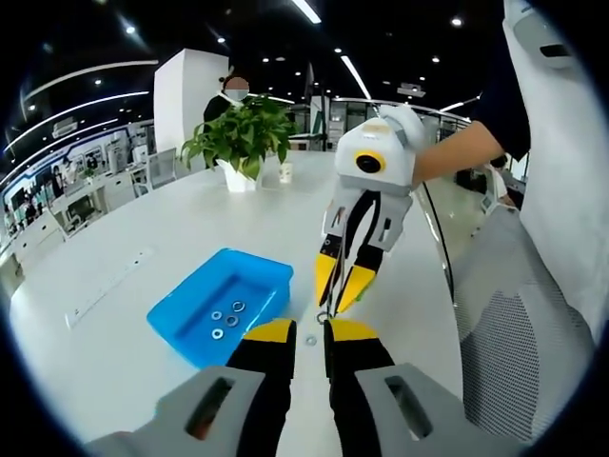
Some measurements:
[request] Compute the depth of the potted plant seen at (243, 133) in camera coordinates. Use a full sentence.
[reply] Measured from the camera, the potted plant seen at (243, 133) is 51.2 cm away.
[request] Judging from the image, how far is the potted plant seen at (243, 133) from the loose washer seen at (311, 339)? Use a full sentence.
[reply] The actual distance between the potted plant seen at (243, 133) and the loose washer seen at (311, 339) is close to 53.9 cm.
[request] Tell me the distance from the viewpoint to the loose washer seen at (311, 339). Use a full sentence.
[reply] The camera sees the loose washer seen at (311, 339) at a depth of 21.6 cm.
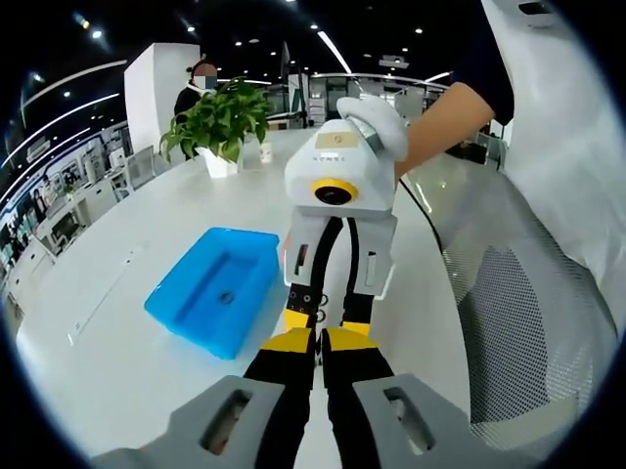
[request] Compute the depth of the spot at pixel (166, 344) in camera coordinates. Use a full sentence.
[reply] Measured from the camera, the spot at pixel (166, 344) is 18.1 cm away.
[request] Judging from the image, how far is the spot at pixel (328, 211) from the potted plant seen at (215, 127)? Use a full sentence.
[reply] The actual distance between the spot at pixel (328, 211) and the potted plant seen at (215, 127) is close to 56.0 cm.
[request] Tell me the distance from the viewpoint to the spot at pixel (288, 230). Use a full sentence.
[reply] The camera sees the spot at pixel (288, 230) at a depth of 37.4 cm.
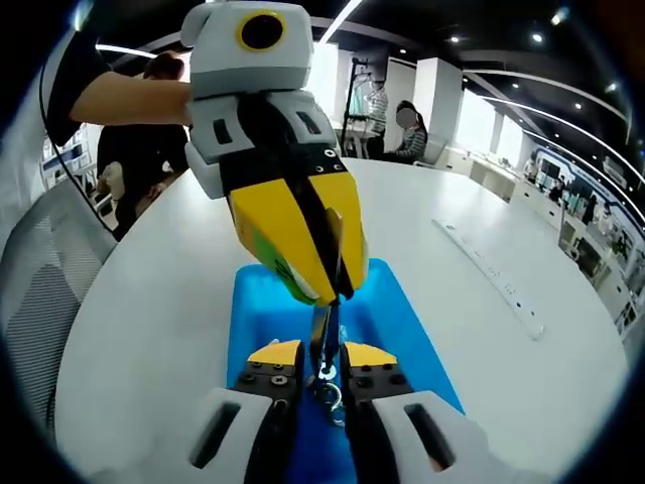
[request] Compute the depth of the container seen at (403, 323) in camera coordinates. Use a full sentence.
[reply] Measured from the camera, the container seen at (403, 323) is 14.2 cm away.
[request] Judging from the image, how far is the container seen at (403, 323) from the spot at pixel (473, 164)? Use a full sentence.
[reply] The actual distance between the container seen at (403, 323) and the spot at pixel (473, 164) is close to 307.4 cm.
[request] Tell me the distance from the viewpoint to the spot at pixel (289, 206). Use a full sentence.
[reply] The camera sees the spot at pixel (289, 206) at a depth of 7.6 cm.
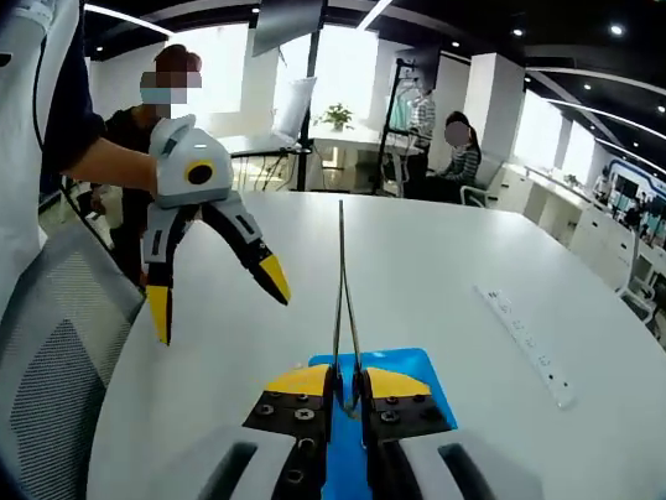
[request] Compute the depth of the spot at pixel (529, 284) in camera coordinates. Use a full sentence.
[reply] Measured from the camera, the spot at pixel (529, 284) is 46.4 cm away.
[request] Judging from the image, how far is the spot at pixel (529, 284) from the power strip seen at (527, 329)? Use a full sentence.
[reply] The actual distance between the spot at pixel (529, 284) and the power strip seen at (527, 329) is close to 17.1 cm.
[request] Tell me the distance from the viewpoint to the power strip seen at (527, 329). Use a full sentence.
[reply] The camera sees the power strip seen at (527, 329) at a depth of 34.4 cm.
